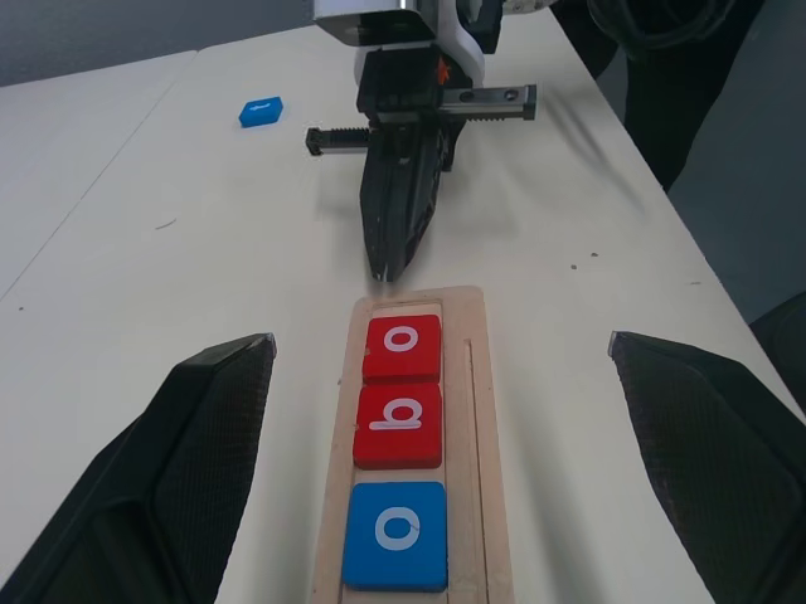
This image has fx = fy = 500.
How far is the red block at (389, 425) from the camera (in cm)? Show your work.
Physical size ~ 2.9 cm
Endpoints: (357, 425), (441, 425)
Size in pixels = 441 - 357 = 84 px
Distance = focal length * physical size / size in pixels = 500 * 2.9 / 84 = 17.3 cm
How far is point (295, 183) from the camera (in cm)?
33.0
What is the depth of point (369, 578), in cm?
13.9
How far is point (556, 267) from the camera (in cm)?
24.2
